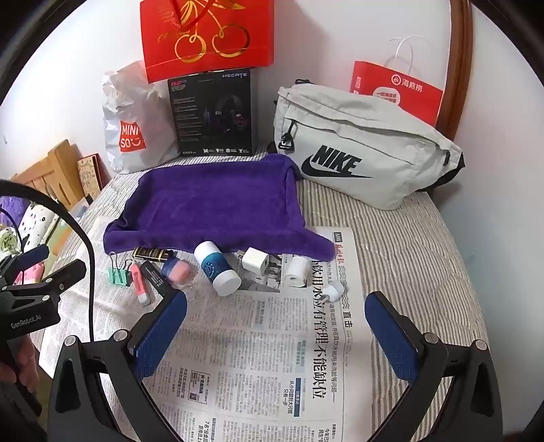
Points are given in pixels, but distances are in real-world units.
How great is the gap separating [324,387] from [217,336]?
0.457 ft

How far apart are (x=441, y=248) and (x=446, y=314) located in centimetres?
14.6

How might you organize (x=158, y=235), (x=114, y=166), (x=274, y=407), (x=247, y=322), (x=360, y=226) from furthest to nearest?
(x=114, y=166) → (x=360, y=226) → (x=158, y=235) → (x=247, y=322) → (x=274, y=407)

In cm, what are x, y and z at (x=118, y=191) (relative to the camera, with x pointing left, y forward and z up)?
(41.8, 43.1, 10.6)

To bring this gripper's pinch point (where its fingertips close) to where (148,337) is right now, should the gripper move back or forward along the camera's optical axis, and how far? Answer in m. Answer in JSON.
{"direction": "back", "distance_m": 0.065}

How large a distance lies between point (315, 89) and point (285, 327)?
0.425 meters

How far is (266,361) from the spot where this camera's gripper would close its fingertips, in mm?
135

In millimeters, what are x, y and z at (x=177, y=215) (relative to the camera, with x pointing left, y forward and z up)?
(185, 361, 30)

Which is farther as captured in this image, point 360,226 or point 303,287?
point 360,226

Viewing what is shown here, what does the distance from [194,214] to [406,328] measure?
365 millimetres

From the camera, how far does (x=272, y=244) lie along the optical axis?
301 millimetres

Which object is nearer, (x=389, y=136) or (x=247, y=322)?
(x=247, y=322)

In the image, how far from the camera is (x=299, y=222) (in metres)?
0.304

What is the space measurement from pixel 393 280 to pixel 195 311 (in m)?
0.288

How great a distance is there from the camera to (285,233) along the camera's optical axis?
292 mm

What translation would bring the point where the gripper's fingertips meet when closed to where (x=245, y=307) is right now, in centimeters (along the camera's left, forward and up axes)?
(4.1, 12.4, -6.1)

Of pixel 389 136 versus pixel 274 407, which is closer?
pixel 274 407

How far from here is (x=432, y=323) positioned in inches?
8.90

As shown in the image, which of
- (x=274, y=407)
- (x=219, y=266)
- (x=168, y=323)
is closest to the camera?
(x=168, y=323)

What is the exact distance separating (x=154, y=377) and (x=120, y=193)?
1.471ft

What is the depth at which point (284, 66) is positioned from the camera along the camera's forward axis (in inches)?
16.16

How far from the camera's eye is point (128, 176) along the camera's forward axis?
0.476 meters

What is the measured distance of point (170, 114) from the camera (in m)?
0.442

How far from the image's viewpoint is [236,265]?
298 mm

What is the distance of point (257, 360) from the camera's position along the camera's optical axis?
205 millimetres

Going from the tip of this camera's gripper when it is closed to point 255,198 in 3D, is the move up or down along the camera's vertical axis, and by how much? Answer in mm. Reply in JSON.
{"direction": "up", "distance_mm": 99}

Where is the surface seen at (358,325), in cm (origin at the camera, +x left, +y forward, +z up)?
(-10.5, 23.5, -12.0)
